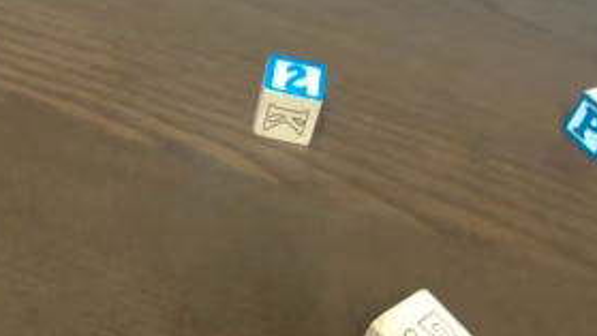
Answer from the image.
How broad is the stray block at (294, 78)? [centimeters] It's about 2.8 cm across.
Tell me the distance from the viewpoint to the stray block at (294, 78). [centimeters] The stray block at (294, 78) sits about 33.6 cm away.
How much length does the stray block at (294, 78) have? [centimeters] I make the stray block at (294, 78) about 4.0 cm.
